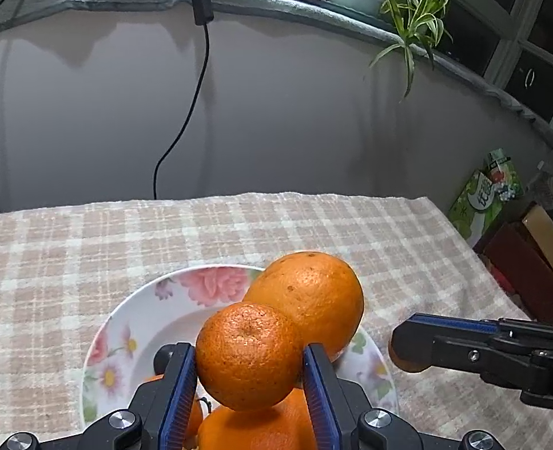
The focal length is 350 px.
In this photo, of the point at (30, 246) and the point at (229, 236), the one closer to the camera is the point at (30, 246).
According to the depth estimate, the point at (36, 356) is 0.168 metres from the camera.
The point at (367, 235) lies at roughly 0.371 metres from the camera.
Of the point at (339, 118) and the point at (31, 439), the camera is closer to the point at (31, 439).
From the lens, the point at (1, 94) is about 0.294 metres away.
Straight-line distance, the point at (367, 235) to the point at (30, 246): 0.323 metres.
